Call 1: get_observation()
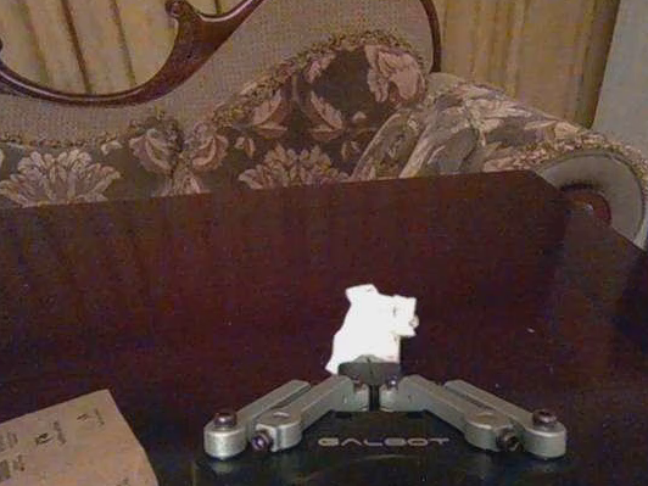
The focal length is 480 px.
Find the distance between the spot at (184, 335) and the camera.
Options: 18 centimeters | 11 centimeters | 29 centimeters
29 centimeters
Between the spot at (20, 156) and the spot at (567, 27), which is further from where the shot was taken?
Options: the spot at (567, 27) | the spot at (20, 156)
the spot at (567, 27)
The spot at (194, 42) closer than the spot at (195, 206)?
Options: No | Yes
No
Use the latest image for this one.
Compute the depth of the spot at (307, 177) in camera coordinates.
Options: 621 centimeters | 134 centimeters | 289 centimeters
134 centimeters
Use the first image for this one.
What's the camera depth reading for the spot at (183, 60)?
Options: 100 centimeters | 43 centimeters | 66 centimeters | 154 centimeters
154 centimeters
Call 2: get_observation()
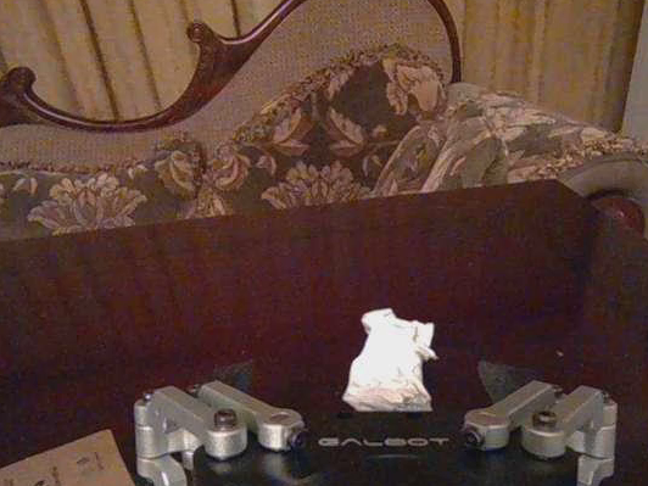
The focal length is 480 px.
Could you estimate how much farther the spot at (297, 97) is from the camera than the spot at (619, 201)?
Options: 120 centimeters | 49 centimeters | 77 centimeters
49 centimeters
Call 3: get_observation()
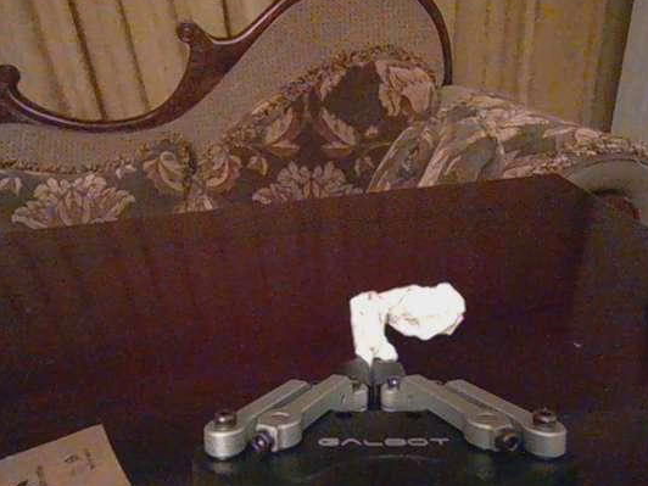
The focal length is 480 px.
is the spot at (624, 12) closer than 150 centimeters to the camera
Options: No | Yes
No
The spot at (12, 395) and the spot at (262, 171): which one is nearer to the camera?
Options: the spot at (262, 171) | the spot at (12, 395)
the spot at (12, 395)
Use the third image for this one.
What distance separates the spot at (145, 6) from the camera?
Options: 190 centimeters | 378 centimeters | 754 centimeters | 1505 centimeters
190 centimeters
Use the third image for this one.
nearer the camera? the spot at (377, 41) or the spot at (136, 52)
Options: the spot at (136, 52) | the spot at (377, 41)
the spot at (377, 41)
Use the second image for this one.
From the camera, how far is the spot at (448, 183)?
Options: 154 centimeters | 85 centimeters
85 centimeters
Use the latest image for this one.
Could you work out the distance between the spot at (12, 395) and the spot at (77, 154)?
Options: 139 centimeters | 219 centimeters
139 centimeters
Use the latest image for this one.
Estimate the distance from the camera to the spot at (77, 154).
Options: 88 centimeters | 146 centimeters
146 centimeters
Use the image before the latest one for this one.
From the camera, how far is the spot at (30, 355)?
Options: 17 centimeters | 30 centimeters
30 centimeters
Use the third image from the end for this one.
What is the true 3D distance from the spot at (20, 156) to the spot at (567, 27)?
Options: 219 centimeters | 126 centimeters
219 centimeters
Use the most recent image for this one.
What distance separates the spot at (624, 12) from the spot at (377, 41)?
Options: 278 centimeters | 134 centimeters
134 centimeters
